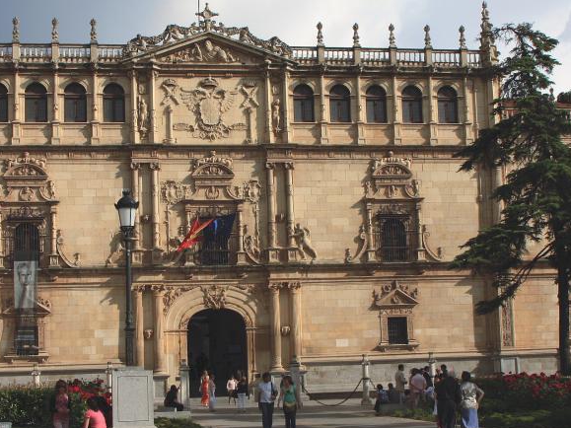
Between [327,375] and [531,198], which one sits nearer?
[531,198]

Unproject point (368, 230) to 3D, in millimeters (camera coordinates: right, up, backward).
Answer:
(3877, -768, -43188)

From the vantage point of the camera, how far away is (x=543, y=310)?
4404 cm

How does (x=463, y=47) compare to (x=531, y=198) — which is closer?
(x=531, y=198)

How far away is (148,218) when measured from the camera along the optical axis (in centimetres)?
4158

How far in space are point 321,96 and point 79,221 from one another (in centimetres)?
1279

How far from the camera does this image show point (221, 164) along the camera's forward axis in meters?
42.4

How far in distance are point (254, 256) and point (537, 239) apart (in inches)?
569

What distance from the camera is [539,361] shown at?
43.2 m

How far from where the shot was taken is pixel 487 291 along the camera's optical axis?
143 feet

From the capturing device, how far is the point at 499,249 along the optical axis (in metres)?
30.7

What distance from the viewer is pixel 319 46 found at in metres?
44.2

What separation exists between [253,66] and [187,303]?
37.8 ft

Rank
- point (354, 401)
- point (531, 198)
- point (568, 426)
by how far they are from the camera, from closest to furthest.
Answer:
point (568, 426) < point (531, 198) < point (354, 401)

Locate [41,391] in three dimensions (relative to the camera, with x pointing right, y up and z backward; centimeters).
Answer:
(-680, -494, -2524)

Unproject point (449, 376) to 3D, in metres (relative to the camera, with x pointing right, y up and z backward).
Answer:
(3.65, -3.62, -20.50)

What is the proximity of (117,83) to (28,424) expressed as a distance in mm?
21158

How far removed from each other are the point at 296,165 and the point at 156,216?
698cm

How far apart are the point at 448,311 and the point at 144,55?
730 inches

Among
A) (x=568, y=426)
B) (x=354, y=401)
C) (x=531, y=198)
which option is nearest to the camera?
(x=568, y=426)

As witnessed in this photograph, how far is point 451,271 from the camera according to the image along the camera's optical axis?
1712 inches

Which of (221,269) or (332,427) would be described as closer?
(332,427)

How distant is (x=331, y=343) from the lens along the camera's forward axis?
4209 cm
